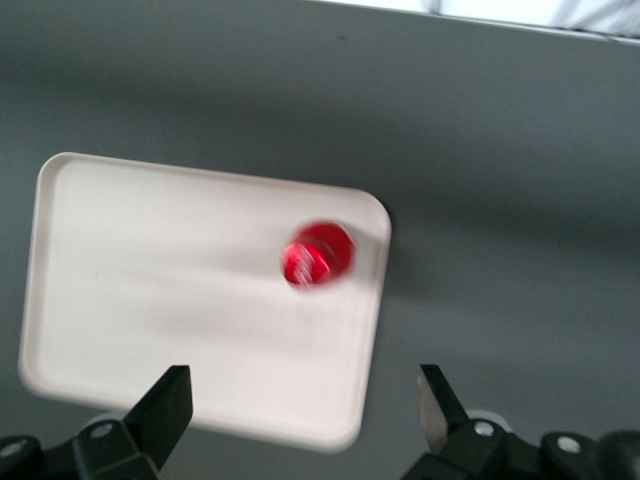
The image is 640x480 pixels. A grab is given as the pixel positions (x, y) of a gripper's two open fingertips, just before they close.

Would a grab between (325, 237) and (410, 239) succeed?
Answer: No

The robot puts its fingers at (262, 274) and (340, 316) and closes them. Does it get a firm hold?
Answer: No

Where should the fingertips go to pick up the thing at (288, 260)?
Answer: [[280, 232], [356, 279]]

